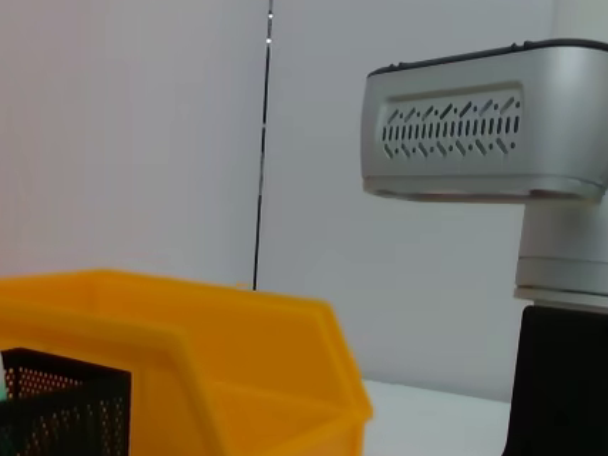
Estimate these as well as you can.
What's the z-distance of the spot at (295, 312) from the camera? The camera is 51.1 cm from the spot at (295, 312).
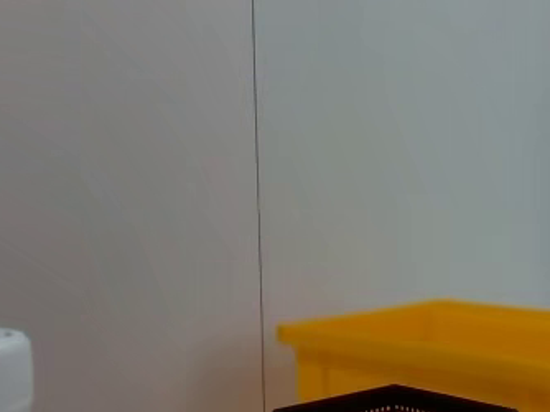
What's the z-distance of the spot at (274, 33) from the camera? The camera is 62.7 cm from the spot at (274, 33).
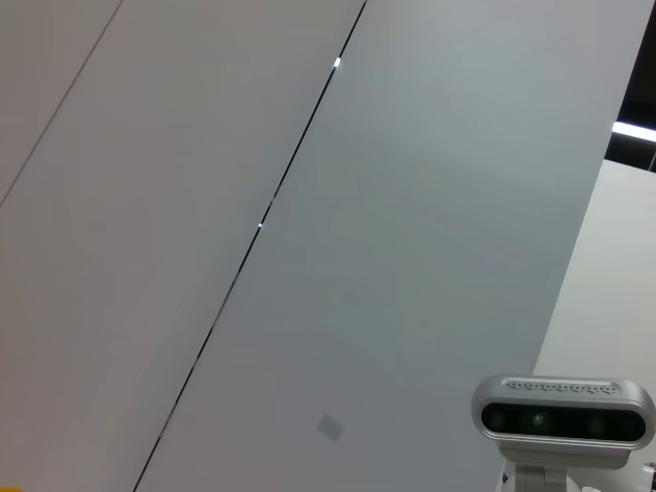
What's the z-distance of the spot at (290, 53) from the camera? The camera is 79.1 cm from the spot at (290, 53).
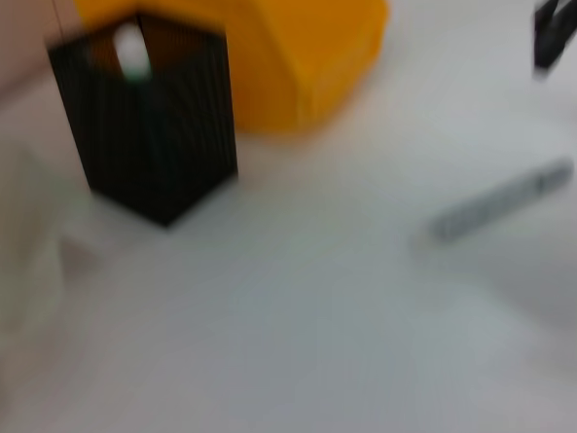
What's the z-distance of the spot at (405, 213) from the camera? The camera is 37.0 cm from the spot at (405, 213).
